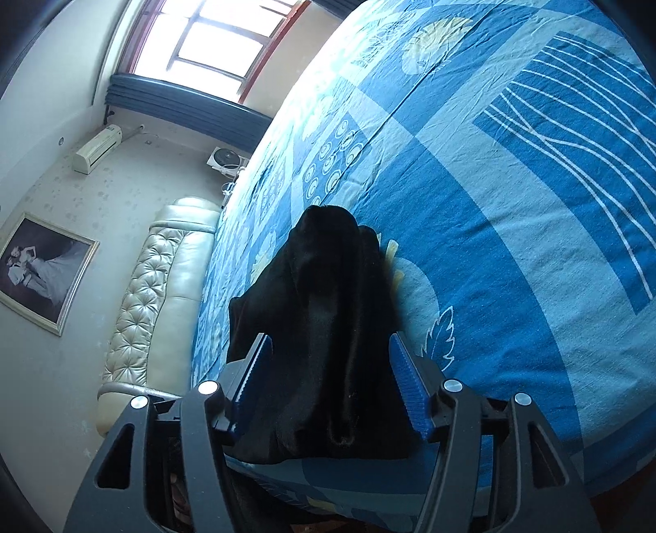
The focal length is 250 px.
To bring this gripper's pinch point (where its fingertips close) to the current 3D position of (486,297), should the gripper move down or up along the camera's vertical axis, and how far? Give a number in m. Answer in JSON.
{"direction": "up", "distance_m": 0.025}

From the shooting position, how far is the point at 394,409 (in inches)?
4.95

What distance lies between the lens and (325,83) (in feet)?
1.800

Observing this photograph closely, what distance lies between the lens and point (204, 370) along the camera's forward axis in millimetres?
836

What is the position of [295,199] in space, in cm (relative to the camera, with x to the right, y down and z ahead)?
(-6.1, -12.8, 41.3)

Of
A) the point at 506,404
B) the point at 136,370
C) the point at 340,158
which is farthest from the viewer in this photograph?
the point at 136,370

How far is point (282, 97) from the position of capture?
2468 mm

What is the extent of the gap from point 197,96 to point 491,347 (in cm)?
332.3

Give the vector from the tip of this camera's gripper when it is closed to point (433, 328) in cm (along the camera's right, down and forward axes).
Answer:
(5.8, -0.5, 0.4)

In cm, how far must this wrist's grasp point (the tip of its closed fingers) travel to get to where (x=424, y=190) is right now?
12.4

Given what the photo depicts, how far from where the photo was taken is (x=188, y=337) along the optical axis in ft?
4.071

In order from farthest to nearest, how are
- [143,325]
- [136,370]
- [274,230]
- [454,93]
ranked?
[143,325] → [136,370] → [274,230] → [454,93]

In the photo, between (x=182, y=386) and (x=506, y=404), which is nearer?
(x=506, y=404)

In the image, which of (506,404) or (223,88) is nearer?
(506,404)

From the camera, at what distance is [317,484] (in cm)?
16.4

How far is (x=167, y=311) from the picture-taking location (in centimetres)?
126.9

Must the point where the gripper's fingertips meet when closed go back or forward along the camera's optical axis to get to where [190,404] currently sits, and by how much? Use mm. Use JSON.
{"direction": "back", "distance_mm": 67}

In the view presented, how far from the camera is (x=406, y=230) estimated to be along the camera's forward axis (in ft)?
0.575

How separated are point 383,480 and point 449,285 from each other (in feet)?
0.434

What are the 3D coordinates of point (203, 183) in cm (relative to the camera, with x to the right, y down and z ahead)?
(-142.4, -101.8, 240.8)

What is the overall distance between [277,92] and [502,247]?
10.686 feet

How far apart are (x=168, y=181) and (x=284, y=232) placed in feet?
8.416

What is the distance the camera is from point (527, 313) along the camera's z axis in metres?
0.088

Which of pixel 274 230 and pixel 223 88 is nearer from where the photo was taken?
pixel 274 230

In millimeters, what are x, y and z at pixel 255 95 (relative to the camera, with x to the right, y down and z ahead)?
(-924, -2187, 2391)

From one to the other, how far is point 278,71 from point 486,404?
10.822 ft

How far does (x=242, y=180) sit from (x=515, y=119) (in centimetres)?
165.1
